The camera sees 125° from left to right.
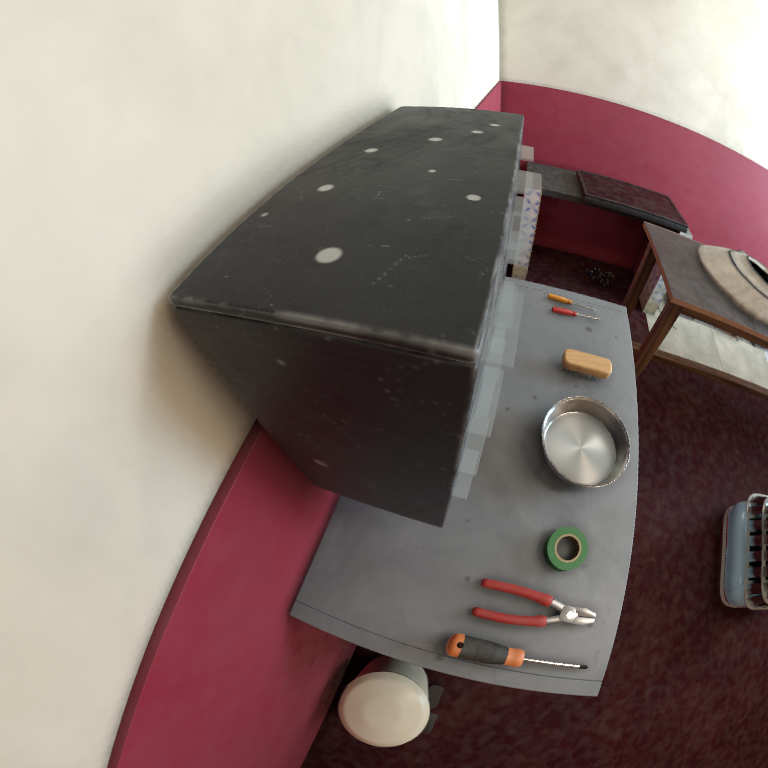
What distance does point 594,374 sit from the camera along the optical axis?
0.536 metres

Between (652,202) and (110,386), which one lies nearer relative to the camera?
(110,386)

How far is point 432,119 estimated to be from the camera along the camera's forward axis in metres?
0.300

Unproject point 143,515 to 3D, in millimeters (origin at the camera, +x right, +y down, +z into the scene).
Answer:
(-157, 86, 181)

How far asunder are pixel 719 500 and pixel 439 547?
68.40 inches

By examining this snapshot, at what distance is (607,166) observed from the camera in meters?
1.549

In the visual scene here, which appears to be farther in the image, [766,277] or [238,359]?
[766,277]

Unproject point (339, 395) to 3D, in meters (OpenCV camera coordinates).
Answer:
(-0.023, 0.006, 0.177)

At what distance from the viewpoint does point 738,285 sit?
2.525 feet

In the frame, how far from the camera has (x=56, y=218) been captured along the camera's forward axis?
3.68 inches

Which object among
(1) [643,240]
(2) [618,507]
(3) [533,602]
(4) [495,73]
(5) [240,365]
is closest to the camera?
(5) [240,365]

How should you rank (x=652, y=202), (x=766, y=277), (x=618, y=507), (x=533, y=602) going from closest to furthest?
(x=533, y=602) → (x=618, y=507) → (x=766, y=277) → (x=652, y=202)

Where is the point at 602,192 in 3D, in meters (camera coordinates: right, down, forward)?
(1.167, -1.023, 1.424)

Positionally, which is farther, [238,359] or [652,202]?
[652,202]

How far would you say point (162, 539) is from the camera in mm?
198

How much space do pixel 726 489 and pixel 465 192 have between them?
2022mm

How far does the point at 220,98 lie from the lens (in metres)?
0.150

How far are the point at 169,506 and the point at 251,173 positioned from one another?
9.46 inches

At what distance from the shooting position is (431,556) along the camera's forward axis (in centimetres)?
43.2

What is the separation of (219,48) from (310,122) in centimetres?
11.9

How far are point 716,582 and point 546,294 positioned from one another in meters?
1.601

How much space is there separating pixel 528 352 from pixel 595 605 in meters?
0.442

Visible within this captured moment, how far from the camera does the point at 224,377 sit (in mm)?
220
